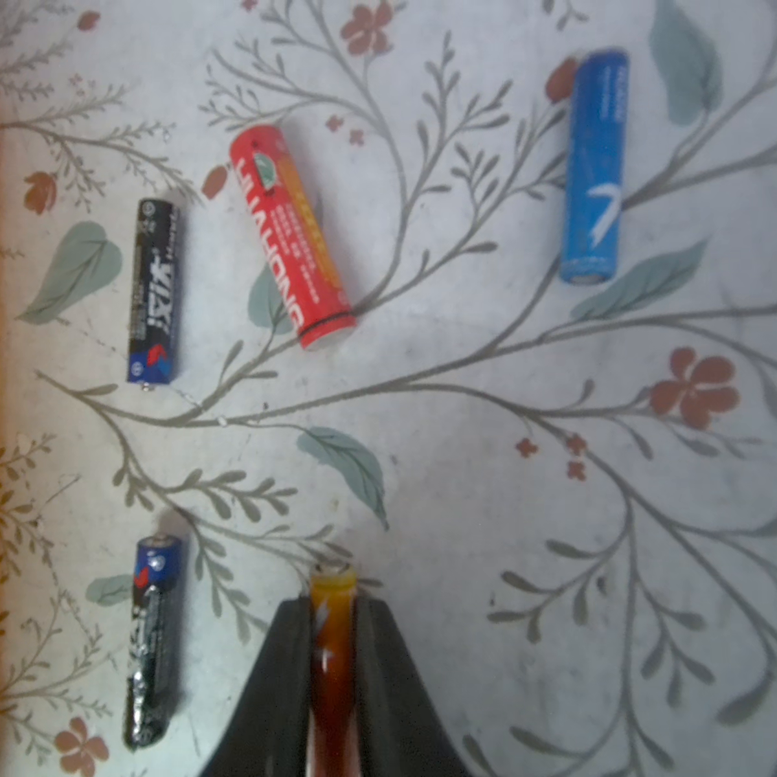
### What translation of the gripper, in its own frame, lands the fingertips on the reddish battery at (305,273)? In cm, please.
Move 0.7 cm to the left, 6.5 cm up and 3.1 cm forward.

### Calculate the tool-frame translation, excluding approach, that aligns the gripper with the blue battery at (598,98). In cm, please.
The alignment correction needed for the blue battery at (598,98) in gripper coordinates is 5.3 cm to the right and 9.6 cm up.

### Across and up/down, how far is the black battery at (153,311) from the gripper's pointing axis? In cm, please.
To center the black battery at (153,311) on the tool axis, the gripper moves 4.4 cm to the left and 5.5 cm up.

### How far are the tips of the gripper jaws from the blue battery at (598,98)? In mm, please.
117 mm away.

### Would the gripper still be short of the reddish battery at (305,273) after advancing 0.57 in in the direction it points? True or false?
True.

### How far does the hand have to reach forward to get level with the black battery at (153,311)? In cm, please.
3.7 cm.

